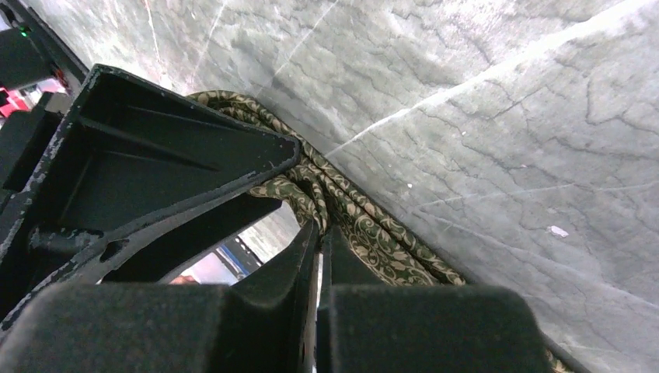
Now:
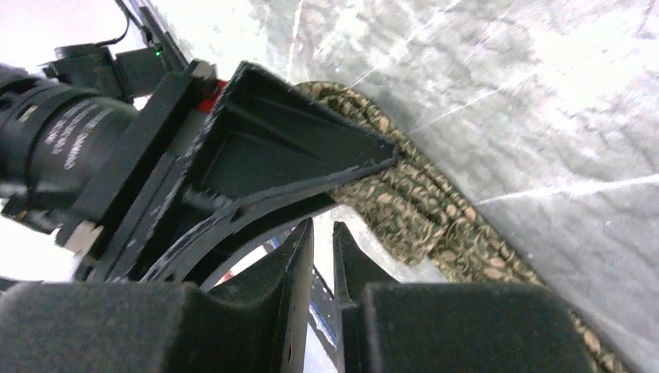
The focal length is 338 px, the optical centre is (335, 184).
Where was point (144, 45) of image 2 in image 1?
[7, 26]
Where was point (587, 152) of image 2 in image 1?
[430, 56]
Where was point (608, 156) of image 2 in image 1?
[448, 56]
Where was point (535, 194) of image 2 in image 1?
[397, 116]
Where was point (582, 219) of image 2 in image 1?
[442, 134]
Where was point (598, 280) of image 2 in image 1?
[469, 197]
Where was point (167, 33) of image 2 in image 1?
[31, 9]
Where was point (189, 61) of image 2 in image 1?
[64, 39]
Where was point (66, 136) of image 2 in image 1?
out of view
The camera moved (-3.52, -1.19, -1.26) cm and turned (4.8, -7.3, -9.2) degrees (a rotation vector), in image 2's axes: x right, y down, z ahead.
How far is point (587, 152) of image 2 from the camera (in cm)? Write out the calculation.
Same point in image 1: (430, 56)
Lens distortion: small
With the camera's turn undone = (430, 56) rotated by (-4.8, 7.3, 9.2) degrees = (493, 103)
Shift in x = 493 - 587 = -94 px
Pixels from centre = 493 - 335 = 158 px
Depth = (focal length * move right - pixels from centre * move ahead) / shift = (338 * (-3.52) - 158 * (-1.26)) / (-94) = (-1189.76 - (-199.08)) / (-94) = -990.68 / (-94) = 10.5 cm
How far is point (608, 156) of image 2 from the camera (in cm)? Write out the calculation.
Same point in image 1: (448, 56)
Lens distortion: small
With the camera's turn undone = (448, 56) rotated by (-4.8, 7.3, 9.2) degrees = (512, 105)
Shift in x = 512 - 608 = -96 px
Pixels from centre = 512 - 335 = 177 px
Depth = (focal length * move right - pixels from centre * move ahead) / shift = (338 * (-3.52) - 177 * (-1.26)) / (-96) = (-1189.76 - (-223.02)) / (-96) = -966.74 / (-96) = 10.1 cm
